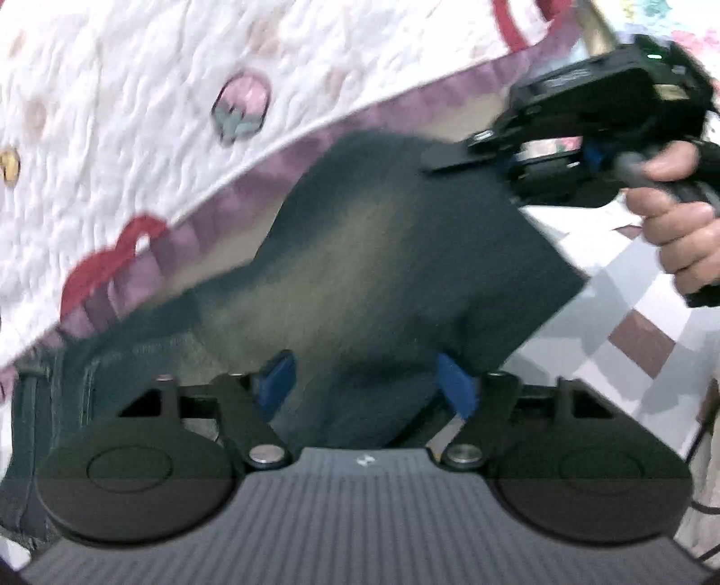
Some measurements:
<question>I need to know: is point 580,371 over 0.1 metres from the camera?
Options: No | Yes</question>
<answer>Yes</answer>
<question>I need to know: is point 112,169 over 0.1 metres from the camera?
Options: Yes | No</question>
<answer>Yes</answer>
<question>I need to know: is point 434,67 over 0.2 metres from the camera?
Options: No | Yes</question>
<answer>Yes</answer>
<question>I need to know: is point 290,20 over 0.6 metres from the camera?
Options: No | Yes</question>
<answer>No</answer>
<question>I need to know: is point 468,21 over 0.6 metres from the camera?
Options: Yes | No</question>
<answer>No</answer>
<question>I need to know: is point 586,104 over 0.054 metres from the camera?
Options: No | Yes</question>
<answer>Yes</answer>
